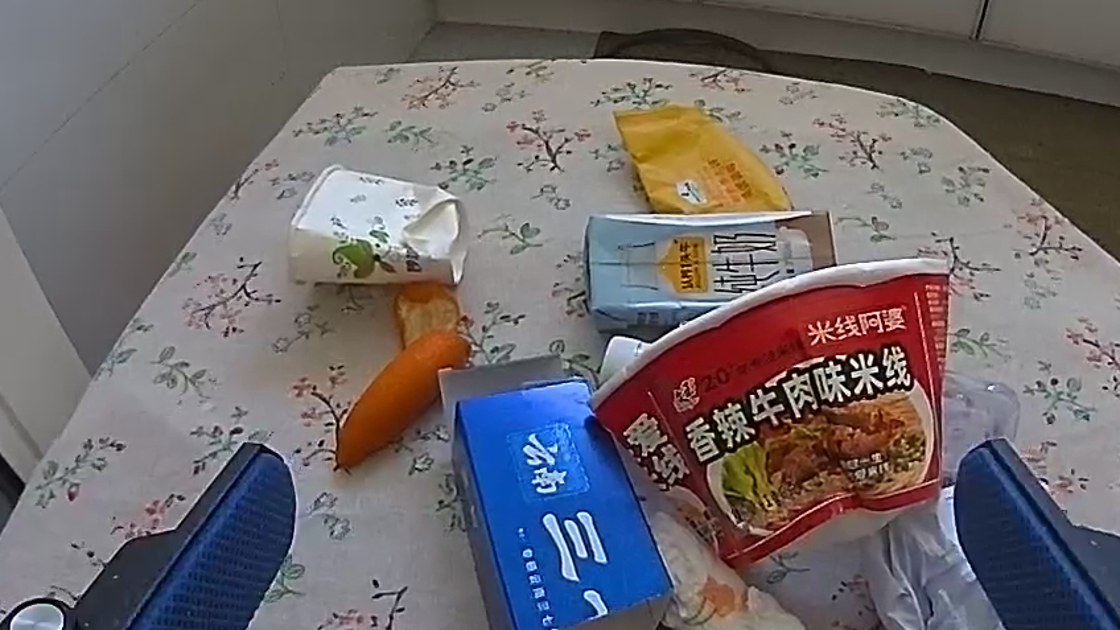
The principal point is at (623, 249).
### What are the coordinates, in millimeters, of the yellow wrapper in a camera-centered frame with axes x right, y down, z forward?
(36, -35, 464)

